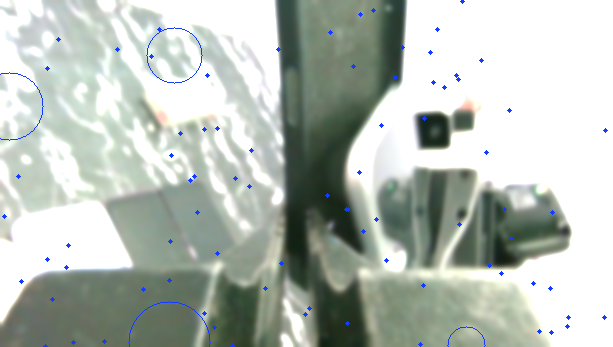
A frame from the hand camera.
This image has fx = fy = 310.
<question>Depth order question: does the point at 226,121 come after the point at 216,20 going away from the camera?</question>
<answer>nope</answer>
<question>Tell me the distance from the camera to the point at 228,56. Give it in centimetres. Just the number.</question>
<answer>69.4</answer>
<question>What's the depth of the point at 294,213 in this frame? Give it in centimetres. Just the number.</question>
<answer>12.5</answer>
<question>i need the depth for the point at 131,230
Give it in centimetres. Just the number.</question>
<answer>34.0</answer>
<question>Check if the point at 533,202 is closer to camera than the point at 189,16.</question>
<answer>yep</answer>
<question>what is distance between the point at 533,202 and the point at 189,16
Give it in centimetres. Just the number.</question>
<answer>68.3</answer>
